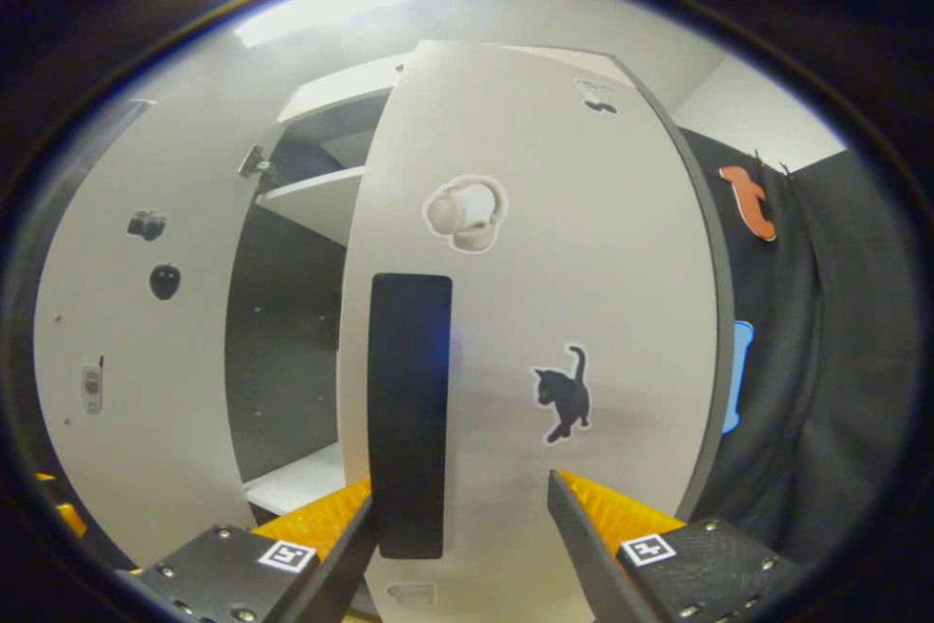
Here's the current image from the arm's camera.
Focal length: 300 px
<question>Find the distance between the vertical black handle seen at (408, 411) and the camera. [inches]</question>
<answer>4.6 in</answer>
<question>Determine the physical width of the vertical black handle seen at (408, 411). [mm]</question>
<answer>32 mm</answer>
